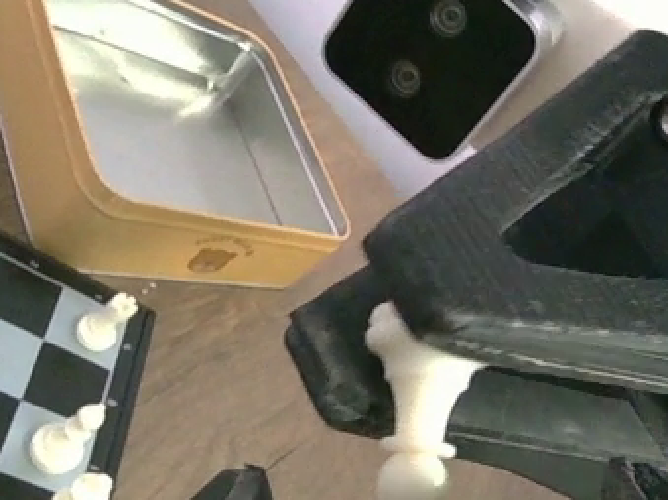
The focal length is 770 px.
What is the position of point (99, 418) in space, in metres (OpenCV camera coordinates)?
(-0.086, 0.062, 0.301)

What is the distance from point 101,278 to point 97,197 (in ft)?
0.191

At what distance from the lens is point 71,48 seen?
19.51 inches

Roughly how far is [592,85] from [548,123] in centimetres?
1.5

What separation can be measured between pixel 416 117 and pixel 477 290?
101 mm

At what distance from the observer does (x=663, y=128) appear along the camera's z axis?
0.395ft

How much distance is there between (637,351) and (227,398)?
349mm

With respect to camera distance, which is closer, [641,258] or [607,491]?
[607,491]

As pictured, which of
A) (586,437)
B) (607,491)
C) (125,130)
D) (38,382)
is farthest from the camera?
(125,130)

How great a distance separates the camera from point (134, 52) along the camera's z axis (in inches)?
20.98

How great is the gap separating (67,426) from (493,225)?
0.820 ft

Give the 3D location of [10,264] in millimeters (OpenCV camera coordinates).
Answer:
(-140, 6, 358)

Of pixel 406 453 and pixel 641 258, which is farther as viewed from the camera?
pixel 641 258

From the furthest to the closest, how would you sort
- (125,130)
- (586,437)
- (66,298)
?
(125,130) → (66,298) → (586,437)

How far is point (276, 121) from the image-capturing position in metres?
0.556

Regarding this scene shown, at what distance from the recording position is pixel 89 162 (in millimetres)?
368

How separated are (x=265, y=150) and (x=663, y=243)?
455 mm

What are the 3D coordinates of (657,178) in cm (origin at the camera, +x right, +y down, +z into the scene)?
(5.4, -1.2, 12.2)

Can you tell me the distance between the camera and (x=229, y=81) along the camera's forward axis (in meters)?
0.583

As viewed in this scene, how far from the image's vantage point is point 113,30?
1.684 ft

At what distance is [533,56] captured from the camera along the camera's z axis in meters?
0.163

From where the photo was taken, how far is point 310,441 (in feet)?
1.458

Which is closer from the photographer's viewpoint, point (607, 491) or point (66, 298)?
point (607, 491)
